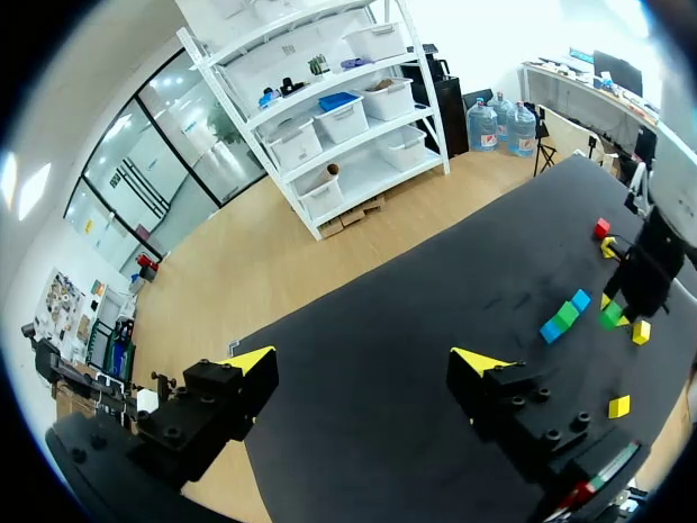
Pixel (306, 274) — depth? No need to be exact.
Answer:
About 61 inches.
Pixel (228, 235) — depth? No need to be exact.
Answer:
About 90 inches.
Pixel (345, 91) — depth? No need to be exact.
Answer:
About 52 inches.
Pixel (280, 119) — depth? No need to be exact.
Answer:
About 55 inches.
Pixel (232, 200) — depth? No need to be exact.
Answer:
About 111 inches.
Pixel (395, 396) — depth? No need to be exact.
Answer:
About 12 inches.
